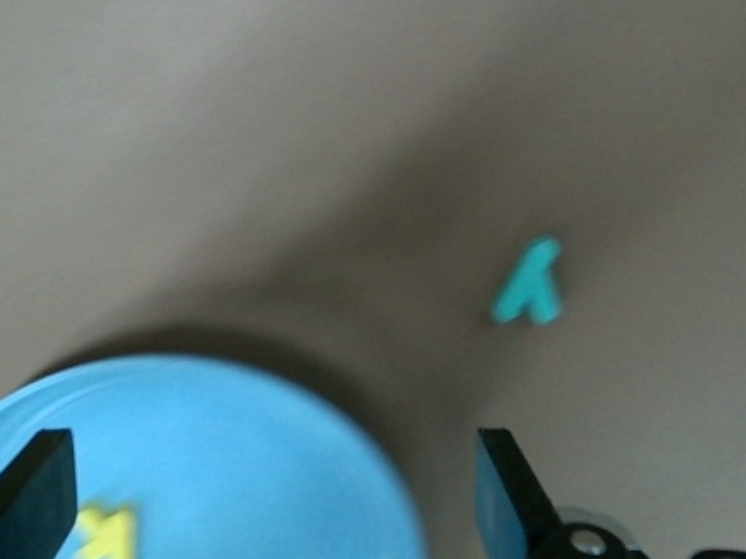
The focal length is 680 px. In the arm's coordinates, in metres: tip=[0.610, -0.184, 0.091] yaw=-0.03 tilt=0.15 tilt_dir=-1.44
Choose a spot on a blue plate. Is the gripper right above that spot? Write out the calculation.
Blue plate: at (257, 493)
Going straight down, the gripper lands at: (286, 290)
Gap right in the picture ≈ -0.014 m
Gap up in the picture ≈ -0.082 m
Picture right, in the arm's axes = (cos(yaw), sin(yaw)) = (cos(-0.03), sin(-0.03)) = (1.000, -0.030)
Picture up, in the arm's axes = (-sin(yaw), cos(yaw)) = (0.030, 1.000)
Move = gap right × picture right + gap up × picture up = -0.014 × (1.000, -0.030) + (-0.082) × (0.030, 1.000) = (-0.016, -0.082) m
New position = tip + move = (0.610, -0.184) + (-0.016, -0.082) = (0.594, -0.266) m
Distance to move = √((-0.016)² + (-0.082)²) = 0.084 m
Lined up (within 0.02 m)? 0.084 ≥ 0.02, so no
